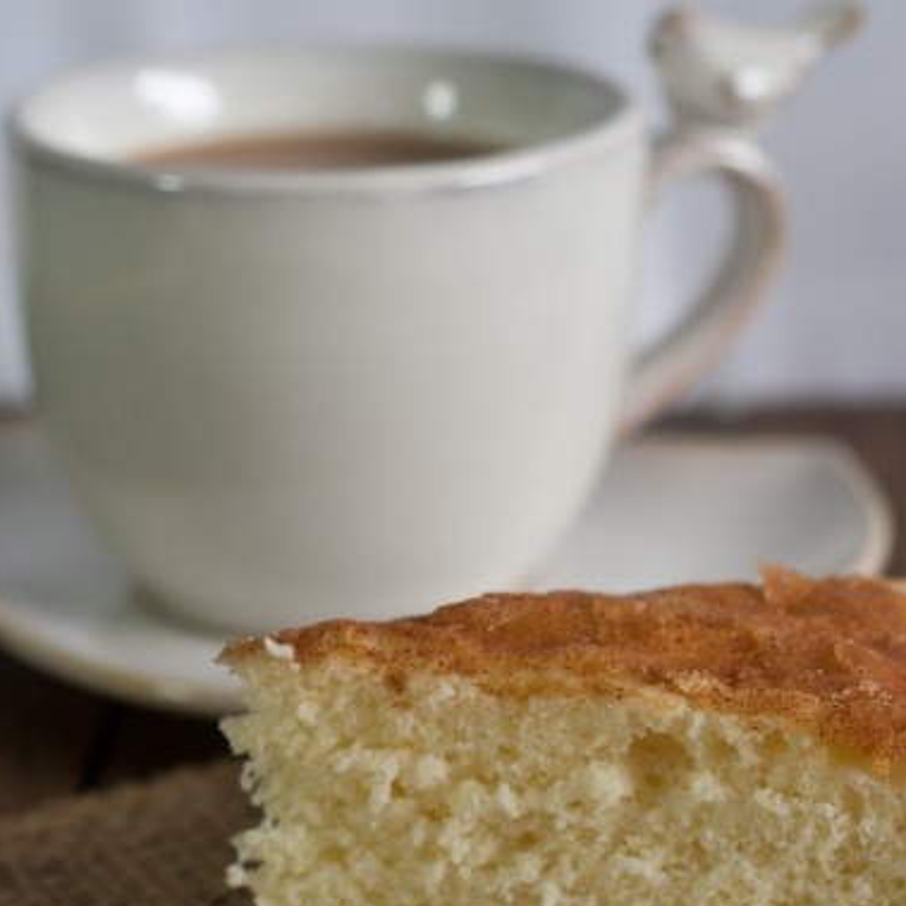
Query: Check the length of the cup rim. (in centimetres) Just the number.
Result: 8.4
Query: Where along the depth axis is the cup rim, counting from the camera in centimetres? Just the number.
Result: 46.5
